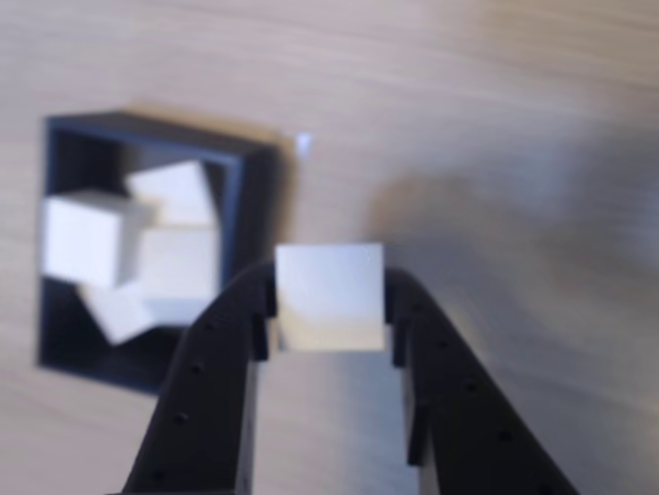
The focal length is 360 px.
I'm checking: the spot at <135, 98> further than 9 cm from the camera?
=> yes
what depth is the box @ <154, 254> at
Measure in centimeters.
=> 16.5 cm or so.
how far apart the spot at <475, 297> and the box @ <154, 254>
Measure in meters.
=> My estimate is 0.150 m.
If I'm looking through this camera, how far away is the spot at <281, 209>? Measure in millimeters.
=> Maybe 171 mm.
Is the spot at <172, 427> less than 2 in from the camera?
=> no
